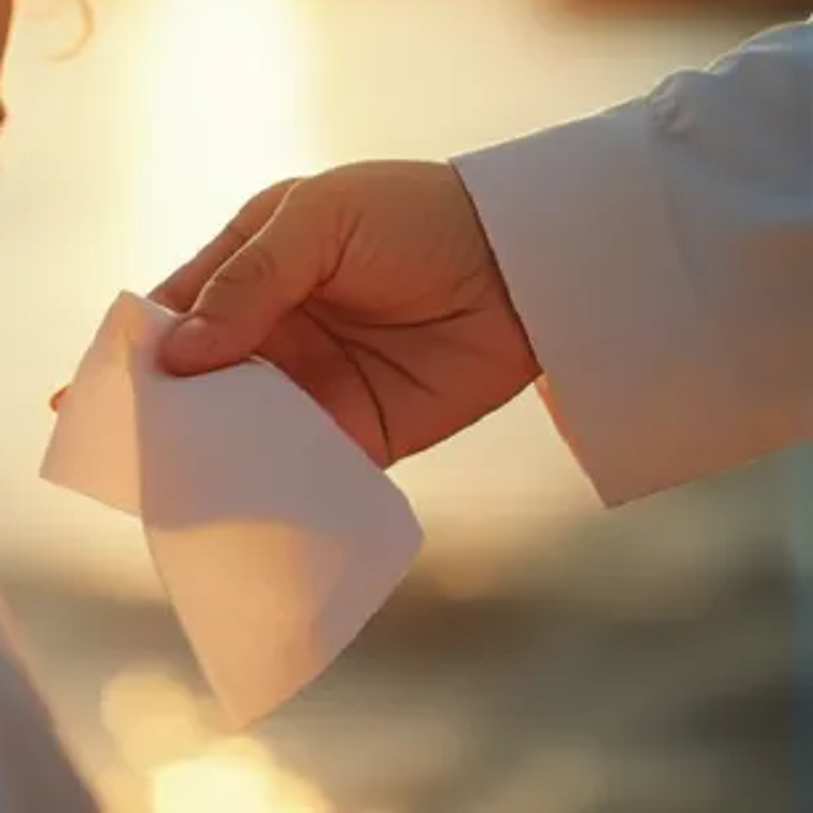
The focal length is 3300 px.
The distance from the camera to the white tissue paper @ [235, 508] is 999 mm.
